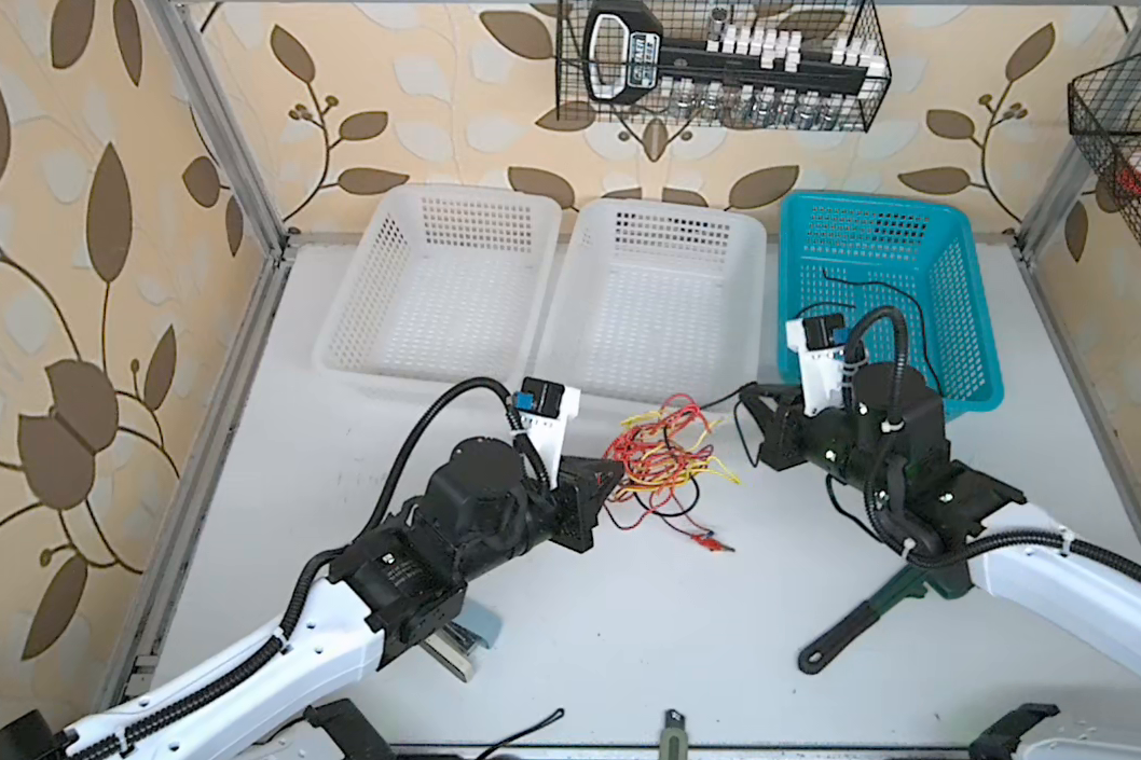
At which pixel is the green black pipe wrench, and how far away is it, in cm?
(895, 592), 86.5 cm
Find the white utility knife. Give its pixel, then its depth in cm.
(672, 741), 77.9 cm
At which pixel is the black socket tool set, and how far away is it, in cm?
(629, 56), 85.5 cm
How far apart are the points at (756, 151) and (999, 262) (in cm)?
42.0
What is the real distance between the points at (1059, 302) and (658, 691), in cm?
84.8
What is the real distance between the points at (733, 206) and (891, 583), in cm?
58.6
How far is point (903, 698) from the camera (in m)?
0.82
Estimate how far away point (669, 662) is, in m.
0.83
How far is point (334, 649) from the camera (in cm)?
51.9
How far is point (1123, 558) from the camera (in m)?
0.51
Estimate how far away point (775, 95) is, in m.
0.88
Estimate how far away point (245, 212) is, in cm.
119.5
